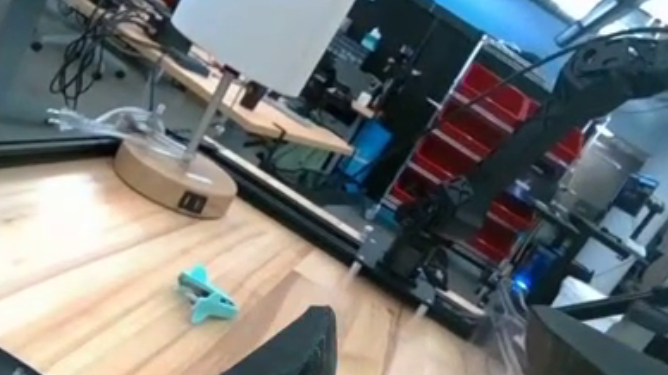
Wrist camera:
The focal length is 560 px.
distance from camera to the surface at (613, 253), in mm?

3823mm

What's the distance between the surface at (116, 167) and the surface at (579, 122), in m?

0.536m

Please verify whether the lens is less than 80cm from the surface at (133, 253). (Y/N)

Y

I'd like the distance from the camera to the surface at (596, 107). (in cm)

63.2cm

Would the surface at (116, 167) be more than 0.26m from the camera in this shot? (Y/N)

Y

